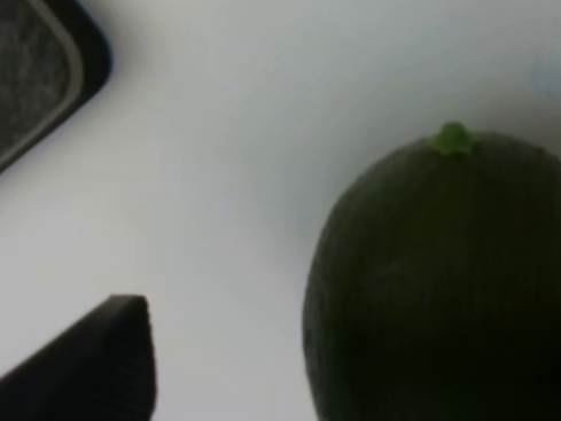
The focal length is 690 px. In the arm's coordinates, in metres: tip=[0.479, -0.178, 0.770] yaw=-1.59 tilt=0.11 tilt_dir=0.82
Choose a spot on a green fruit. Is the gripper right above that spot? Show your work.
Green fruit: pixel (465, 294)
Where the gripper would land: (393, 329)
Error right in the image ≈ 0.012 m
Error up in the image ≈ 0.016 m
Image right, in the arm's axes = (cos(yaw), sin(yaw)) = (cos(-1.59), sin(-1.59)) = (-0.019, -1.000)
Image up, in the arm's axes = (-sin(yaw), cos(yaw)) = (1.000, -0.019)
Move = error right · image right + error up · image up = 0.012 · (-0.019, -1.000) + 0.016 · (1.000, -0.019) = (0.016, -0.012) m
Goal = tip + move = (0.479, -0.178) + (0.016, -0.012) = (0.495, -0.190) m
Length of the move = √(0.016² + (-0.012)²) = 0.02000 m
Lined up (within 0.02 m)? 0.02000 ≥ 0.02, so no
